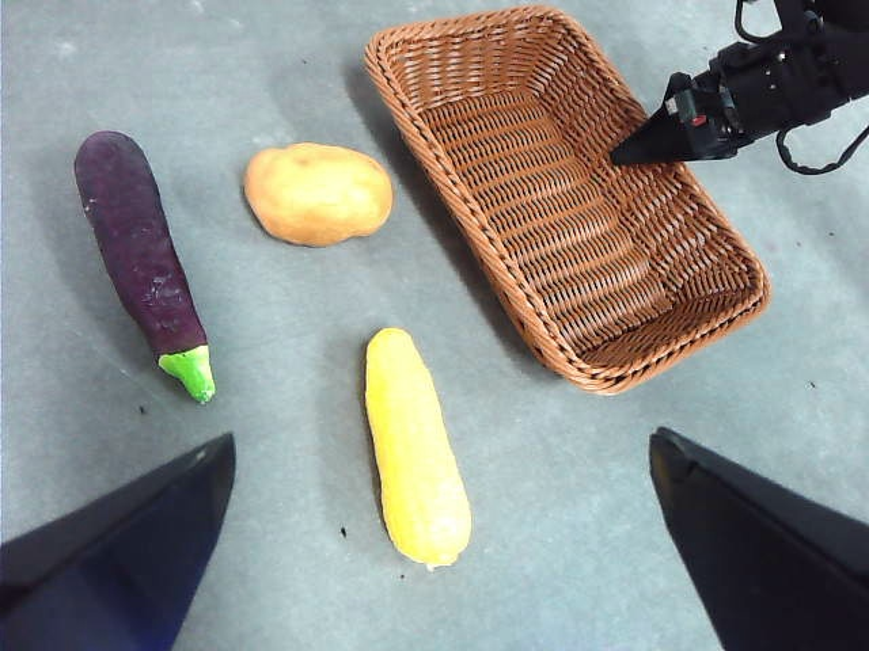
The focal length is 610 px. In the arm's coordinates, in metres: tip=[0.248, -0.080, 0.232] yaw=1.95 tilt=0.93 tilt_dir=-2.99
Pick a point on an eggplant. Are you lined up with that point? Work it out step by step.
Eggplant: pixel (116, 182)
Where the gripper would land if lowered vertically: (319, 595)
Error right in the picture ~ -0.139 m
Error up in the picture ~ 0.204 m
Picture right, in the arm's axes = (cos(yaw), sin(yaw)) = (cos(1.95), sin(1.95)) = (-0.370, 0.929)
Picture up, in the arm's axes = (-sin(yaw), cos(yaw)) = (-0.929, -0.370)
Move = error right * picture right + error up * picture up = -0.139 * (-0.370, 0.929) + 0.204 * (-0.929, -0.370) = (-0.138, -0.205) m
Target = tip + move = (0.248, -0.080) + (-0.138, -0.205) = (0.110, -0.285) m
Distance to move = sqrt((-0.138)**2 + (-0.205)**2) = 0.247 m
Lined up (within 0.02 m)? 0.247 >= 0.02, so no
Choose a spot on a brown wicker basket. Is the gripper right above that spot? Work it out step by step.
Brown wicker basket: pixel (617, 267)
Where the gripper would land if lowered vertically: (319, 595)
Error right in the picture ~ 0.202 m
Error up in the picture ~ 0.239 m
Picture right, in the arm's axes = (cos(yaw), sin(yaw)) = (cos(1.95), sin(1.95)) = (-0.370, 0.929)
Picture up, in the arm's axes = (-sin(yaw), cos(yaw)) = (-0.929, -0.370)
Move = error right * picture right + error up * picture up = 0.202 * (-0.370, 0.929) + 0.239 * (-0.929, -0.370) = (-0.297, 0.099) m
Target = tip + move = (0.248, -0.080) + (-0.297, 0.099) = (-0.049, 0.019) m
Distance to move = sqrt((-0.297)**2 + 0.099**2) = 0.313 m
Lined up (within 0.02 m)? 0.313 >= 0.02, so no
